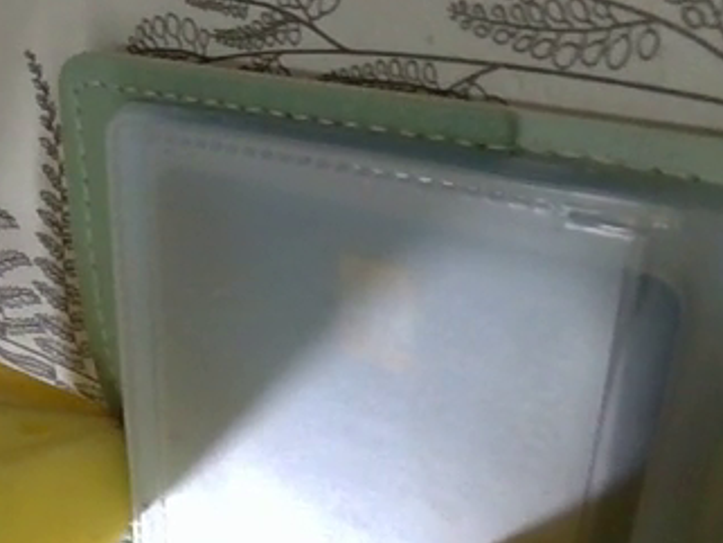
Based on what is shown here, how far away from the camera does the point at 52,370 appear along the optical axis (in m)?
0.138

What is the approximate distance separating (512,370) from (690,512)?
2.0cm

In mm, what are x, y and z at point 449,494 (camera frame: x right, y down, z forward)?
(9, 23, 90)

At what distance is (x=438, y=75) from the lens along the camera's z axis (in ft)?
0.284

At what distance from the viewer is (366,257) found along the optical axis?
0.087 metres

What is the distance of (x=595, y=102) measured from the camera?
3.12 inches

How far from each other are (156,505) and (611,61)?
0.082 meters

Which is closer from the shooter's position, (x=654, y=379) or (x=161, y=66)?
(x=654, y=379)

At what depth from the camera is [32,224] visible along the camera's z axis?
129 mm

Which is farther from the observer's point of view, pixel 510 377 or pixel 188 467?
pixel 188 467

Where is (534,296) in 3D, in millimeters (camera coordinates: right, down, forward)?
(15, 2, 79)

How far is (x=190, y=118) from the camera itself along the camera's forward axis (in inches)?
3.81

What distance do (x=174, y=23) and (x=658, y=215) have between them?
0.197ft

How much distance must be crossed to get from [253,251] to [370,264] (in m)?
0.015

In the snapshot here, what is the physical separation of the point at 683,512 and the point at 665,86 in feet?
0.122

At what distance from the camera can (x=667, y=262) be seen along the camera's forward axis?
0.073 m

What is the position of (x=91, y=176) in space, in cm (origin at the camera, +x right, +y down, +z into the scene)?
(-3.6, -1.3, 11.7)

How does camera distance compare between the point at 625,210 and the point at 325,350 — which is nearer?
the point at 625,210

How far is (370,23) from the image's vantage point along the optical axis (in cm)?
8.9

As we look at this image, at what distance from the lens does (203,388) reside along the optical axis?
10.6 centimetres

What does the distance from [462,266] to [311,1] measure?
3.3 centimetres
